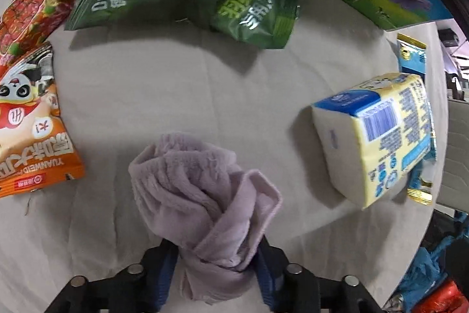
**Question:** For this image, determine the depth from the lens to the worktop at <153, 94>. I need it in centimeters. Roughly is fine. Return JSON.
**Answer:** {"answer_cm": 11}

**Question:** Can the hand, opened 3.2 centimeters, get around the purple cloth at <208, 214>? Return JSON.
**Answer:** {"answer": false}

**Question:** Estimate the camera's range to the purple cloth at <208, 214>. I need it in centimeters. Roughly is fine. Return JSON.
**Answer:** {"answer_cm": 9}

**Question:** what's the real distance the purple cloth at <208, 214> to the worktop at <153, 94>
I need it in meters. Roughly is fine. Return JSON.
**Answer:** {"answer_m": 0.08}

